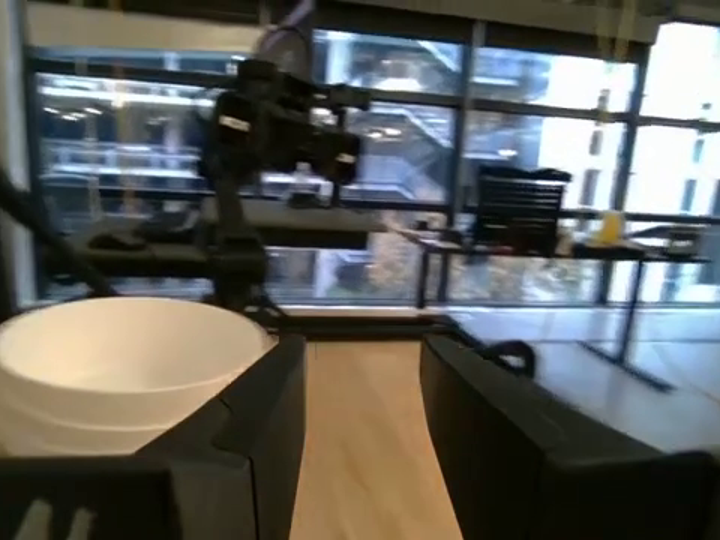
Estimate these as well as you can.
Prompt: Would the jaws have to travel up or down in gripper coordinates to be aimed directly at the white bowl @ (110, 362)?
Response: down

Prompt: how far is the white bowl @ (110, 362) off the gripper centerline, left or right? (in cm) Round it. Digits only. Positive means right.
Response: -17

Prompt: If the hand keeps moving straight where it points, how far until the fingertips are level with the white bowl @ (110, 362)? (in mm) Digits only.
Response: 214

